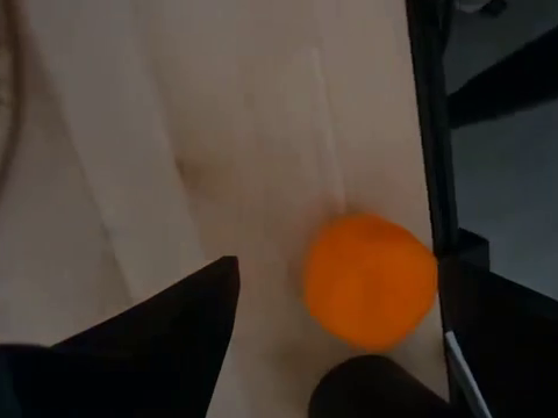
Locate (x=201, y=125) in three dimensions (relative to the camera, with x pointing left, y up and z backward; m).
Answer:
(0.047, 0.051, -0.236)

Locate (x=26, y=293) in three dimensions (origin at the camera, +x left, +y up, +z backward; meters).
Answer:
(0.141, -0.048, -0.223)

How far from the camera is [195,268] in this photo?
24.8 cm

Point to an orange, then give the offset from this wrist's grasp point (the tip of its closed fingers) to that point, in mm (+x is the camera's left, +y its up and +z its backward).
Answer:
(369, 279), offset (-33, -22, -111)

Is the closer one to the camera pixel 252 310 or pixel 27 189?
pixel 27 189

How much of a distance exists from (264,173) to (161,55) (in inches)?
3.61

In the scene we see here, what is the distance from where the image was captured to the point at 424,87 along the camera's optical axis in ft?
0.842

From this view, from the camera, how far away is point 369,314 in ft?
0.722

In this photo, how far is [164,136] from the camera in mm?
231

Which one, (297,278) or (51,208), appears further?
(297,278)

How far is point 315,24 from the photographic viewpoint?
0.802ft

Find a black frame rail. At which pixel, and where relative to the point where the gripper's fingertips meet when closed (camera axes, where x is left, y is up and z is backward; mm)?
(427, 138), offset (-89, 72, -160)

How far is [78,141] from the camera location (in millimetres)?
221

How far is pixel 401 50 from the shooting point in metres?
0.260

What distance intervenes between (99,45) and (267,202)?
131mm

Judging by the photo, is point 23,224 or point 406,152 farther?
point 406,152

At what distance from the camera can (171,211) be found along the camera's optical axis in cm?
23.9

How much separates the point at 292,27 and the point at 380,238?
5.72 inches

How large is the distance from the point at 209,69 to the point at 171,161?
6.1cm
